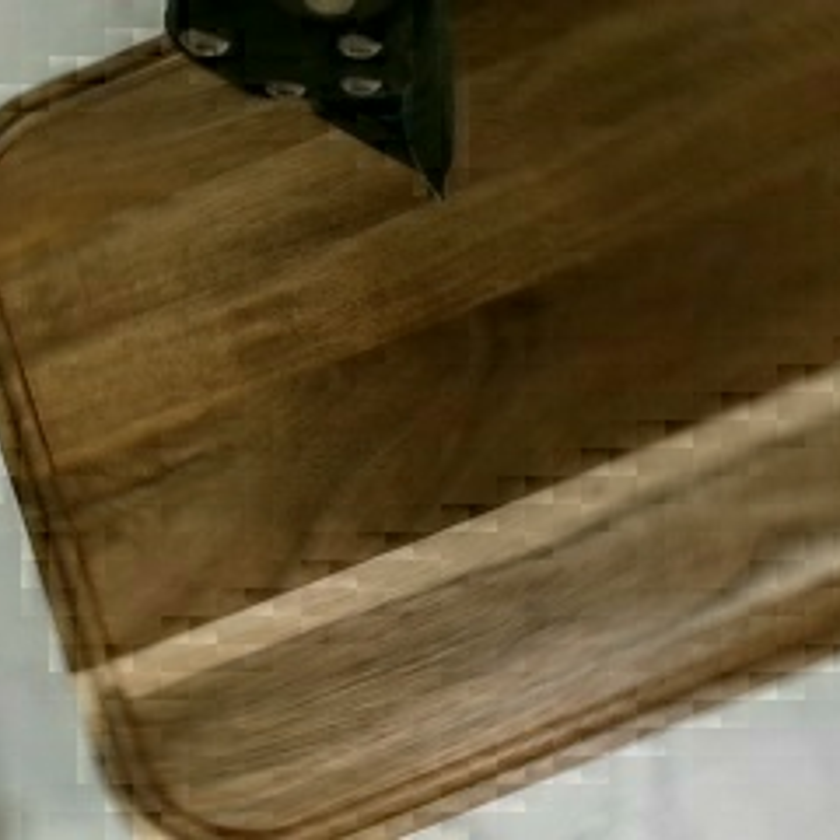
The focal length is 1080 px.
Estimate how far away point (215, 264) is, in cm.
40.9
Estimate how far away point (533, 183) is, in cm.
41.5
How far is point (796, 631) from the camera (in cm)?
37.8
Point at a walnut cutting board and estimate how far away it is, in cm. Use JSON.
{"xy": [495, 463], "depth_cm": 39.0}
